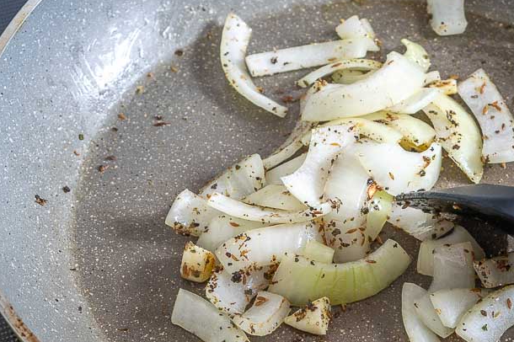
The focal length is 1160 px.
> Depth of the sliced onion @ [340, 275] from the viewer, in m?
0.50 m
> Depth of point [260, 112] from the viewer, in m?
0.58 m
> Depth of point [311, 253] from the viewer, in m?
0.50 m
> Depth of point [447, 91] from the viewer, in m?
0.56 m
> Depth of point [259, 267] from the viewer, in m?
0.51 m
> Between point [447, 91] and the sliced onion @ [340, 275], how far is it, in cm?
12 cm
